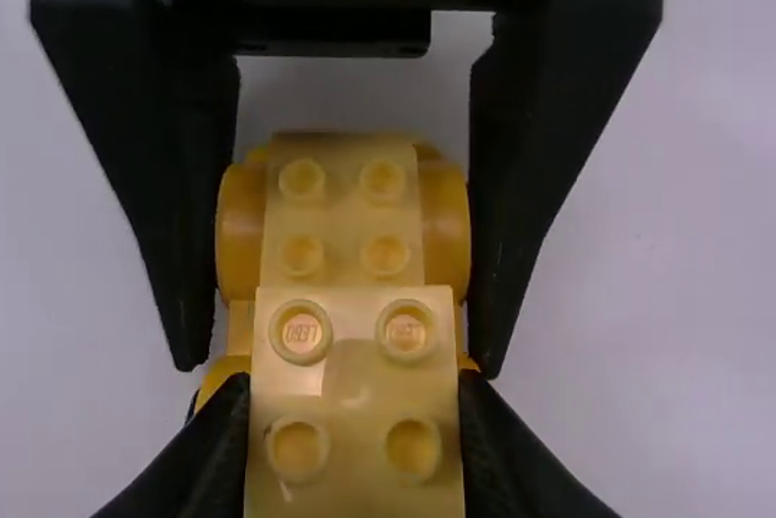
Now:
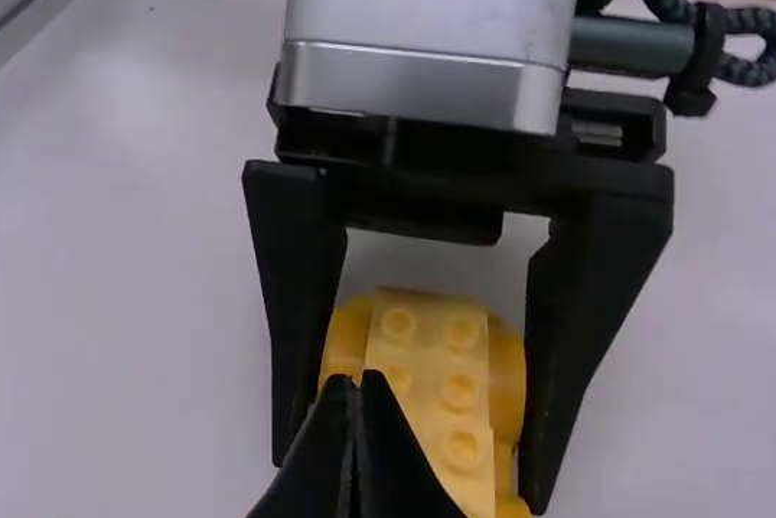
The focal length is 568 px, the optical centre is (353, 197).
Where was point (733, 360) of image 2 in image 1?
[690, 163]
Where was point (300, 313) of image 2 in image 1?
[164, 189]
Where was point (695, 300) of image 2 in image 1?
[653, 98]
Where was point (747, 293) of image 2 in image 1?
[710, 84]
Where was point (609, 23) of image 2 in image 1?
moved
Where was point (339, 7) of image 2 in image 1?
out of view
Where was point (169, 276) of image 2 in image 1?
[21, 135]
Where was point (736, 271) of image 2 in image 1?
[699, 59]
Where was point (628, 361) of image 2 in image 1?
[577, 177]
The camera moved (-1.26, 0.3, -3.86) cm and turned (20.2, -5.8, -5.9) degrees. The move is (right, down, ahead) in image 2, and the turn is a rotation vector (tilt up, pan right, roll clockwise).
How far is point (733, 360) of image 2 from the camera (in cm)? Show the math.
In image 1: (690, 163)
Lens distortion: small
Corrected for the turn = (690, 163) rotated by (-20.2, 5.8, 5.9) degrees = (787, 417)
Shift in y = 417 − 360 = 57 px
Pixels from centre = 417 − 197 = 220 px
Depth = (focal length × move down − pixels from centre × move ahead) / shift = (568 × 0.3 − 220 × (-3.86)) / 57 = (170.4 − (-849.2)) / 57 = 1019.6 / 57 = 17.9 cm
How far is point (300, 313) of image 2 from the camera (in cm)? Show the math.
In image 1: (164, 189)
Lens distortion: small
Corrected for the turn = (164, 189) rotated by (-20.2, 5.8, 5.9) degrees = (210, 376)
Shift in x = 210 − 300 = -90 px
Pixels from centre = 210 − 353 = -143 px
Depth = (focal length × move right − pixels from centre × move ahead) / shift = (568 × (-1.26) − (-143) × (-3.86)) / (-90) = (-715.68 − 551.98) / (-90) = -1267.66 / (-90) = 14.1 cm
